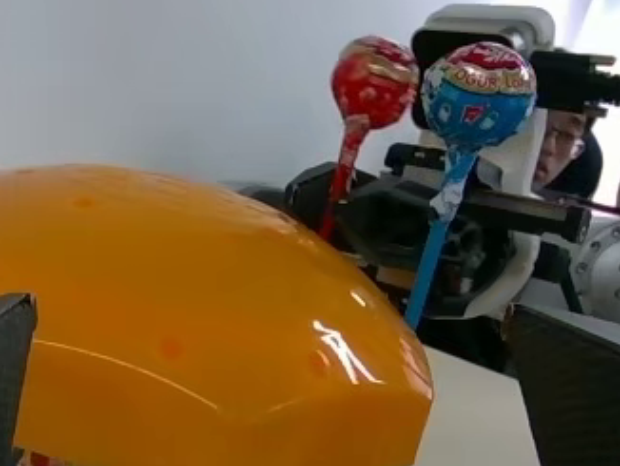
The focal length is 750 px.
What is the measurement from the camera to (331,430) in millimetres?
149

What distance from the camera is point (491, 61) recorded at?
19.4 centimetres

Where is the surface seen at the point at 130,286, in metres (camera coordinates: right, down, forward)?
(-0.034, 0.010, 0.139)

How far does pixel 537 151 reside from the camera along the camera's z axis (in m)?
0.298

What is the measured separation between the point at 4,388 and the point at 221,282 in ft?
0.228

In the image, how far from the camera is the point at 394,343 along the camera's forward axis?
0.181 m

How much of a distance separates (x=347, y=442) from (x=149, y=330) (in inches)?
1.93

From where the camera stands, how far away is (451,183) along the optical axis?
20.6 cm

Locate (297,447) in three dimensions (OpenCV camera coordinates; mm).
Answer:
(-2, 41, 141)

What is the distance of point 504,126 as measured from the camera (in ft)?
0.641

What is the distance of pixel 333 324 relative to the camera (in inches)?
6.50

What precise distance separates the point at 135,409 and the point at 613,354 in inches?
3.09

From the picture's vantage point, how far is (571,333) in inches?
3.53

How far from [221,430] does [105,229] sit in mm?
50

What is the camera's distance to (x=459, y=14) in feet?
1.031

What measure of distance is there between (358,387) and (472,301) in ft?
0.467

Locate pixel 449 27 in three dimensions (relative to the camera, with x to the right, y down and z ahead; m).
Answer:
(0.054, -0.080, 0.307)
